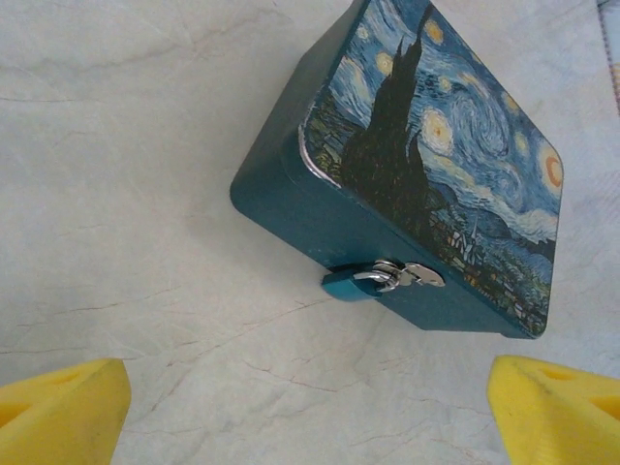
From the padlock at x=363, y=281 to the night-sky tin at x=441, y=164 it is 2.7 in.
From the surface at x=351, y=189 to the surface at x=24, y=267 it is 5.1 in.
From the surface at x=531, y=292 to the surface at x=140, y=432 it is 7.9 in.
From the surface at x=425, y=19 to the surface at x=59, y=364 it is 8.9 in.
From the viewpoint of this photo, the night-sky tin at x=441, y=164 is 6.9 in away.
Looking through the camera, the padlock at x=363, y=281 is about 7.8 in away.
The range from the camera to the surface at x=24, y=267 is 5.8 in.
